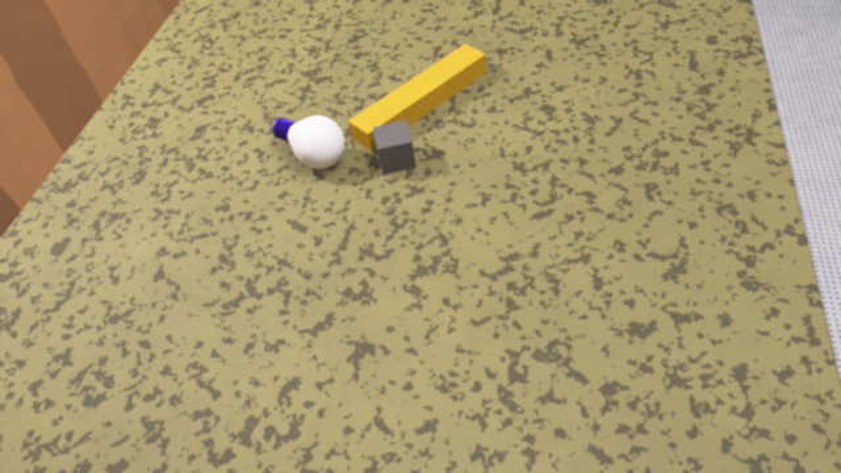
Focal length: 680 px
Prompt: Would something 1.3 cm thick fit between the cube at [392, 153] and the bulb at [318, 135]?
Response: Yes.

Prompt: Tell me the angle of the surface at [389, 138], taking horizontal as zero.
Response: 1 deg.

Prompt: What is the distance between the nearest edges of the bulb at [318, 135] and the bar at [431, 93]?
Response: 1.2 cm.

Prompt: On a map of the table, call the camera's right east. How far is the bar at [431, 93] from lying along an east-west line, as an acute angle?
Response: 43 deg.

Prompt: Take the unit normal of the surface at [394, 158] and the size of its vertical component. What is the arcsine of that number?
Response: 0 deg.

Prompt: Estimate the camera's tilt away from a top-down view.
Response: 42 deg.

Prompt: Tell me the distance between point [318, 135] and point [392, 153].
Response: 5.4 cm.

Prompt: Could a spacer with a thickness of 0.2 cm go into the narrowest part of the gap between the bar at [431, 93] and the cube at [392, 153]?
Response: Yes.

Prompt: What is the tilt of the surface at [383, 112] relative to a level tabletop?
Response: 1 deg.

